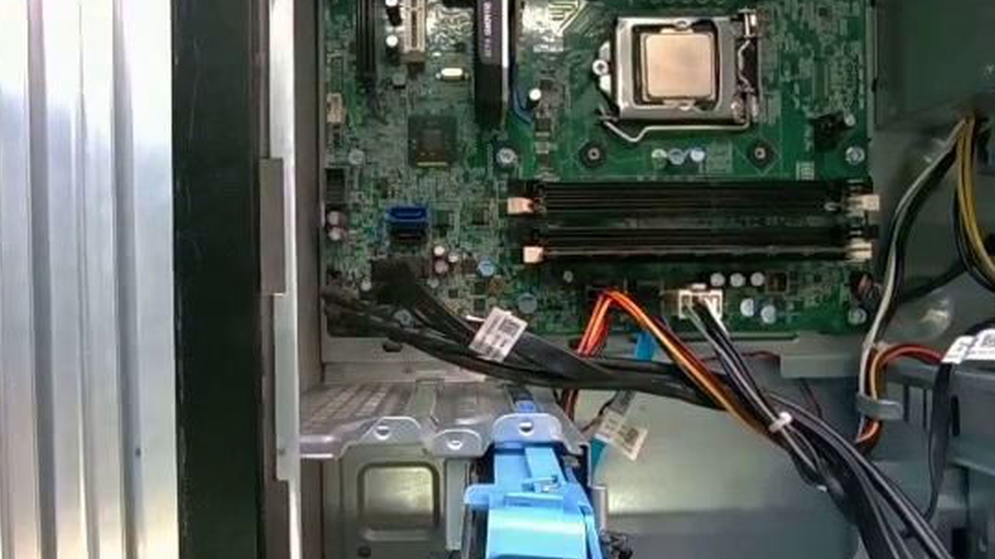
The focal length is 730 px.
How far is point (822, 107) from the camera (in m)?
0.33
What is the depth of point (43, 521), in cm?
33.9
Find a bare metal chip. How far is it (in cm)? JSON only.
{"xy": [678, 56], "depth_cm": 32.2}
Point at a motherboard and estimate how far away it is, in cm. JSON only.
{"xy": [595, 47], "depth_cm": 32.6}
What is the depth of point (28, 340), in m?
0.34
